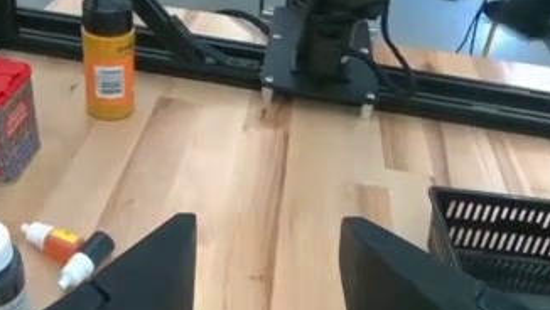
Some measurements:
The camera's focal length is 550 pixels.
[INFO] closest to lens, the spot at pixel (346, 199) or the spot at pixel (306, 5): the spot at pixel (346, 199)
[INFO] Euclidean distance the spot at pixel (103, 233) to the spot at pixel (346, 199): 8 inches
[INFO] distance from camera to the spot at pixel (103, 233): 15 inches
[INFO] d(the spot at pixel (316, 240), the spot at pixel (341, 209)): 2 inches
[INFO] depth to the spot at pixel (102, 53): 19 inches
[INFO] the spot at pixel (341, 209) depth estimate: 18 inches
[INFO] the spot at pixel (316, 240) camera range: 17 inches
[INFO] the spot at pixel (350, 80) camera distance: 23 inches
